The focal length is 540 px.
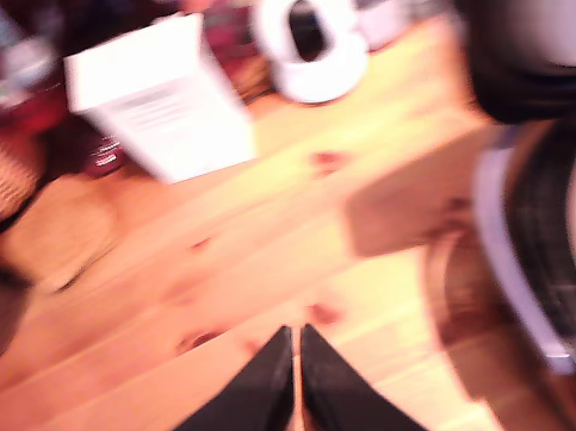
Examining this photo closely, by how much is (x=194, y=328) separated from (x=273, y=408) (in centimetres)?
36.0

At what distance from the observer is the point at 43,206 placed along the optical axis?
0.504 metres

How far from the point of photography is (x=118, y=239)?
1.621 feet

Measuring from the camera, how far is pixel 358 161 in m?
0.464

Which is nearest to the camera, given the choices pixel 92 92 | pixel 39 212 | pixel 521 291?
pixel 521 291

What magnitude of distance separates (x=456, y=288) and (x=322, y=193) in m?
0.133

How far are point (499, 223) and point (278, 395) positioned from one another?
0.665 ft

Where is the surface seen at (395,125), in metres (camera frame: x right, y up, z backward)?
(0.093, 0.078, -0.469)

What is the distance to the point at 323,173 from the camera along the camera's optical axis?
46.8cm

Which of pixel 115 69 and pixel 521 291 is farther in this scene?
pixel 115 69

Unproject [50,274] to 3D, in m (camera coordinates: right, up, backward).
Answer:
(-0.210, -0.052, -0.475)

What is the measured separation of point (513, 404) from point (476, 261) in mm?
101

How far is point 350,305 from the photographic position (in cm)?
41.8

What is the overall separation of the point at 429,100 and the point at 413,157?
0.057m

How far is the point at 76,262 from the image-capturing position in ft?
1.558

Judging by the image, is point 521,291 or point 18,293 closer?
point 521,291

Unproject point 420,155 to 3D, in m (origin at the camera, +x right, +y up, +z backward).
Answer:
(0.110, 0.050, -0.452)

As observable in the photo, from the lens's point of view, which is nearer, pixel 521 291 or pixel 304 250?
pixel 521 291

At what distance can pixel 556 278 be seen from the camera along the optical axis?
25.5 cm

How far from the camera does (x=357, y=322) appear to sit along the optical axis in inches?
16.21

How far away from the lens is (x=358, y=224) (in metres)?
0.441

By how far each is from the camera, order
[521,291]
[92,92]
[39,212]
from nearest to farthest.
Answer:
[521,291] → [92,92] → [39,212]

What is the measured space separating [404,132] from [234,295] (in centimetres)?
20.0
